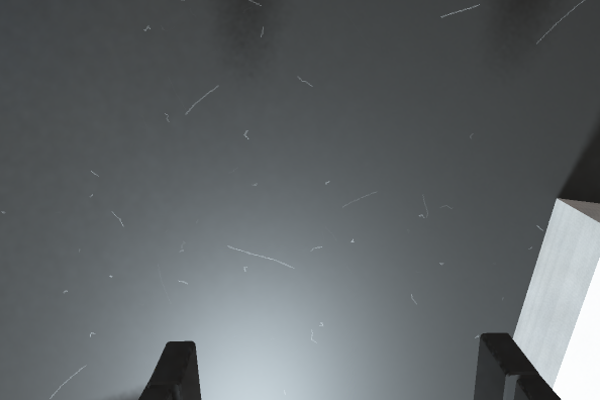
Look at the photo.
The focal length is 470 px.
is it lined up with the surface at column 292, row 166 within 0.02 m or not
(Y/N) N
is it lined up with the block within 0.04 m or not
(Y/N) N
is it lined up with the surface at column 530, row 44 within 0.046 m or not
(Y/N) N
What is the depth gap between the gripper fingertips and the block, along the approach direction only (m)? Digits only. 0.04
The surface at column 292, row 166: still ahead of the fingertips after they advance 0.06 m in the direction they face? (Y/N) Y
